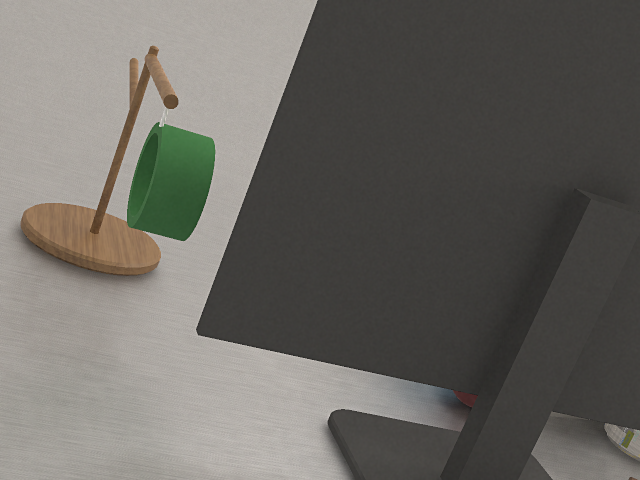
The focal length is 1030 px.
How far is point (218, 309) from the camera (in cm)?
75.9
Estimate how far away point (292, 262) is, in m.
0.76
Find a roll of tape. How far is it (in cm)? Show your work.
Pixel: (171, 182)
Opposite edges: (156, 234), (186, 130)
Span in pixels = √((186 − 156)² + (234 − 130)²) = 108 px
Real span ≈ 9.3 cm
Distance from the camera = focal length × real span ÷ span in pixels = 1030 × 9.3 ÷ 108 = 88.7 cm
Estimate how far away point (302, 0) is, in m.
5.09
